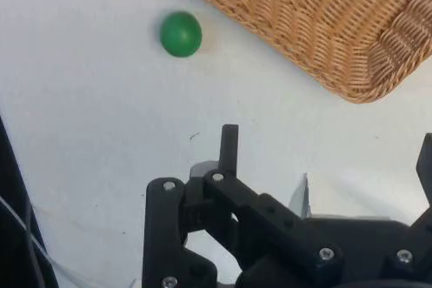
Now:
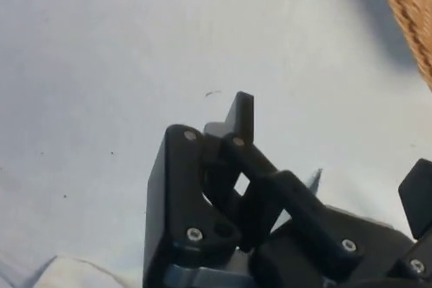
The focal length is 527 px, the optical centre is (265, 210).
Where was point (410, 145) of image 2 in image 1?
[375, 138]
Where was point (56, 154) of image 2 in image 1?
[105, 204]
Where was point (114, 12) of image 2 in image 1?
[104, 99]
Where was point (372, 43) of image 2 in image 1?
[298, 68]
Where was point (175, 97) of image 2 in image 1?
[169, 145]
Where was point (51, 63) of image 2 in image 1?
[78, 142]
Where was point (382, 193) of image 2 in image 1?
[370, 182]
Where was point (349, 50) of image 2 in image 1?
[283, 77]
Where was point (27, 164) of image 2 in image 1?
[89, 215]
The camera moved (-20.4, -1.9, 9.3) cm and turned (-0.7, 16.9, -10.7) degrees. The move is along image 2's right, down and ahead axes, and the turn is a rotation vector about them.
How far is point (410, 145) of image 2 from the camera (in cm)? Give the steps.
In image 1: (375, 138)
Lens distortion: small
Without the rotation = (375, 138) rotated by (0.7, -16.9, 10.7) degrees = (231, 140)
Shift in x = 231 − 410 = -179 px
Pixels from centre = 231 − 265 = -34 px
Depth = (focal length × move right − pixels from centre × move ahead) / shift = (527 × (-20.4) − (-34) × 9.3) / (-179) = (-10750.8 − (-316.2)) / (-179) = -10434.6 / (-179) = 58.3 cm
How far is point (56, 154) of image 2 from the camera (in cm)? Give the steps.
In image 1: (105, 204)
Lens distortion: small
Without the rotation = (105, 204) rotated by (0.7, -16.9, 10.7) degrees = (-81, 146)
Shift in x = -81 − 56 = -137 px
Pixels from centre = -81 − 265 = -346 px
Depth = (focal length × move right − pixels from centre × move ahead) / shift = (527 × (-20.4) − (-346) × 9.3) / (-137) = (-10750.8 − (-3217.8)) / (-137) = -7533 / (-137) = 55.0 cm
